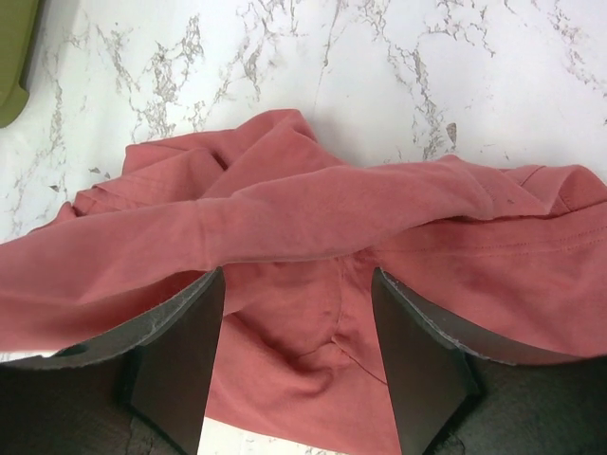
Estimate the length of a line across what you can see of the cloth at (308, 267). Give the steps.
Physical size ≈ 21.2 cm
Opposite edges: (276, 436), (331, 155)
Size in the image = sqrt((331 - 276)^2 + (436 - 155)^2) = 286 px
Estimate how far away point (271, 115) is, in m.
0.30
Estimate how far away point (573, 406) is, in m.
0.04
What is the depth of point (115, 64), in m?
0.41
